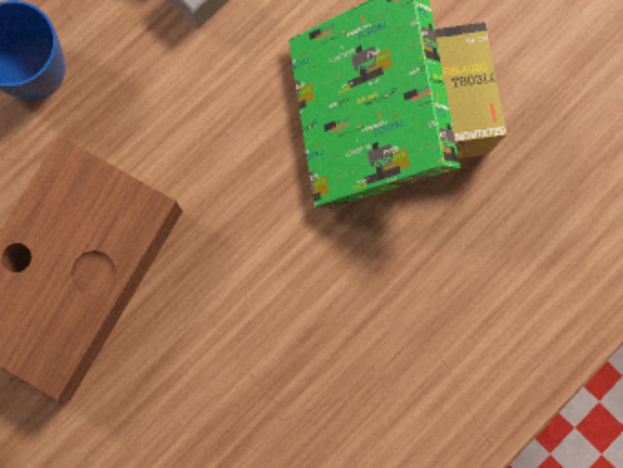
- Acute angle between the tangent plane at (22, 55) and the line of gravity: 90 degrees
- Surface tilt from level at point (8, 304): 0 degrees
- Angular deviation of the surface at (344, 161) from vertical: 48 degrees
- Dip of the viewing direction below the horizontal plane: 80 degrees
